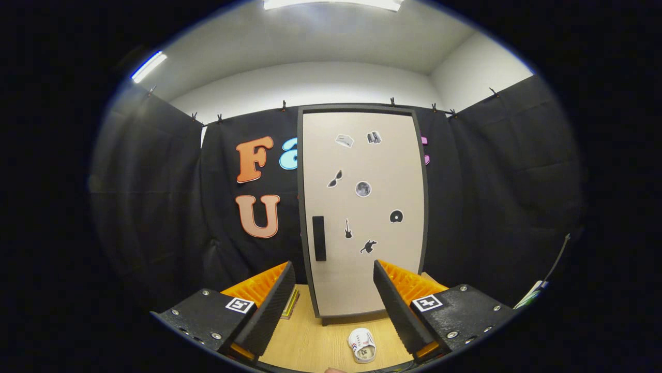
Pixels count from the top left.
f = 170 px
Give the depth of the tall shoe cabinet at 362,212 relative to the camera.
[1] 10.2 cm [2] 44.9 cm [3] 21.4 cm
2
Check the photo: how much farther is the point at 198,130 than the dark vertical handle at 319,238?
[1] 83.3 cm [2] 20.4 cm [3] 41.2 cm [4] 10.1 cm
3
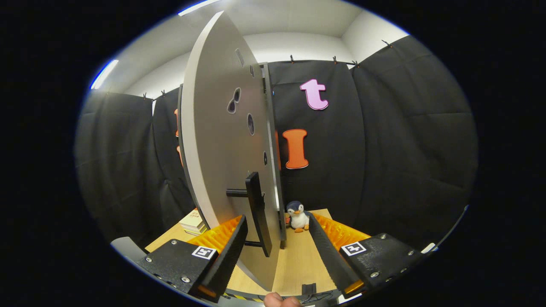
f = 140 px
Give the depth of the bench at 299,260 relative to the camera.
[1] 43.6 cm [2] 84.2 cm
1
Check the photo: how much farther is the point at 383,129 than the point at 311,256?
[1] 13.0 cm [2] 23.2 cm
2
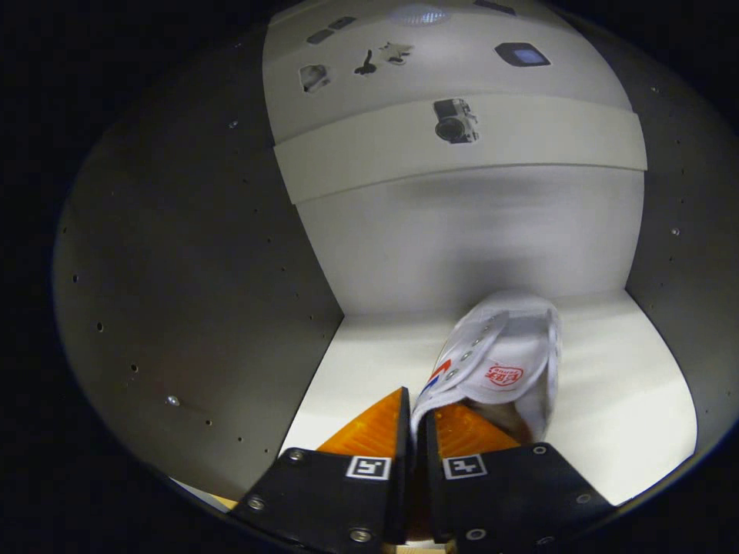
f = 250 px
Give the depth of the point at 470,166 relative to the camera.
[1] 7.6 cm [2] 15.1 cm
2
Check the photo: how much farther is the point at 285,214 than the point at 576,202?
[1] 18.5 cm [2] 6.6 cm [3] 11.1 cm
2
